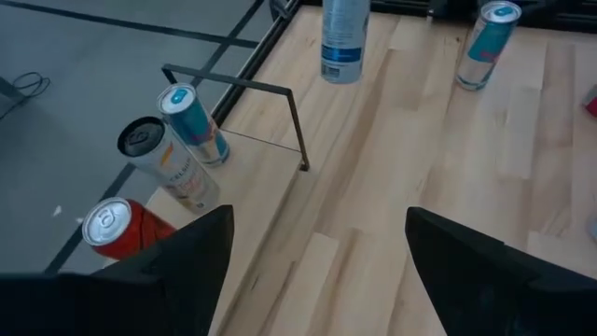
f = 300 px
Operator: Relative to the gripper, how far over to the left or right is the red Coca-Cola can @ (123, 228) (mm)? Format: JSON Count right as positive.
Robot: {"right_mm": -196}
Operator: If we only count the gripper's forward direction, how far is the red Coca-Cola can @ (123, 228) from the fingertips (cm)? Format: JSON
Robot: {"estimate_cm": 17.6}
